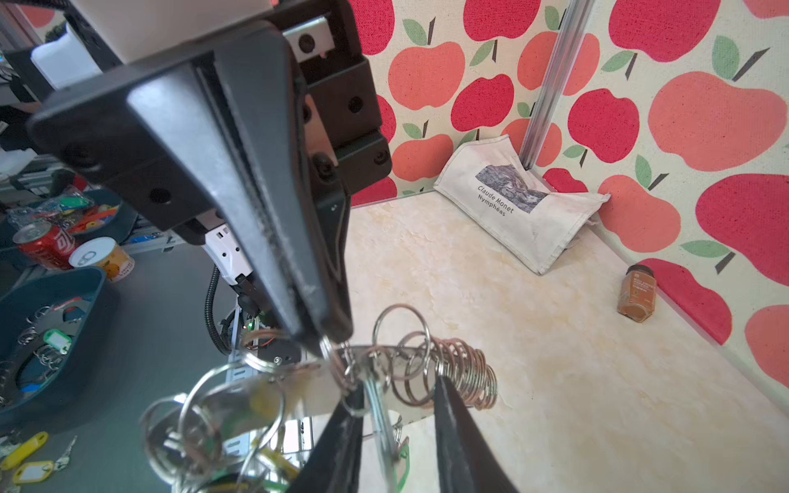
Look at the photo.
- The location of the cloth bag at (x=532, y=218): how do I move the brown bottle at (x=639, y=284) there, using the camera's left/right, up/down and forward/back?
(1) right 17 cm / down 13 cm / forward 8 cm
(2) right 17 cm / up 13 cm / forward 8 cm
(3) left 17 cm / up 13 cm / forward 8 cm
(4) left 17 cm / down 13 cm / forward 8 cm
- (3)
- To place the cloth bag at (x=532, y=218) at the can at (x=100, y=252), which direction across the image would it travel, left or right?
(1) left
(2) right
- (1)
